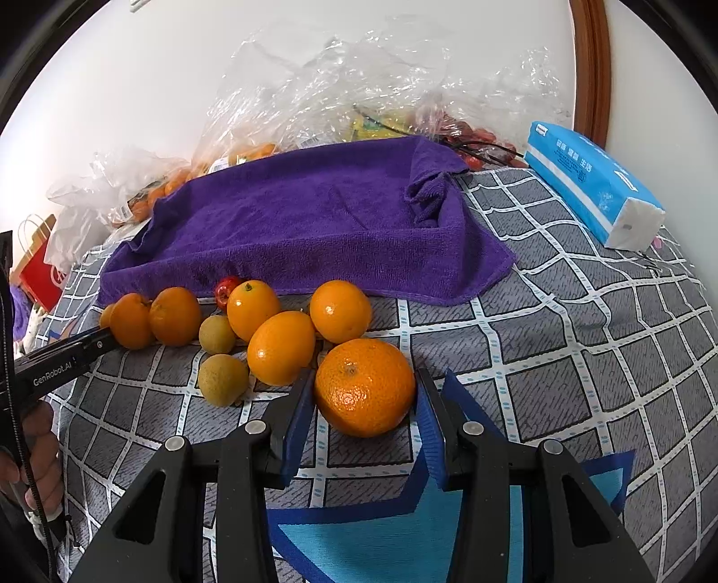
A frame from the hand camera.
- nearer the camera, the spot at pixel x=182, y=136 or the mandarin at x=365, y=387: The mandarin at x=365, y=387
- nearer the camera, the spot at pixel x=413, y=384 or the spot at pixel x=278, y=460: The spot at pixel x=278, y=460
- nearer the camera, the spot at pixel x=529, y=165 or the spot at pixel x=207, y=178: The spot at pixel x=529, y=165
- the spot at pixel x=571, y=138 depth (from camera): 179 mm
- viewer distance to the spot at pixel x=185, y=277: 175 mm
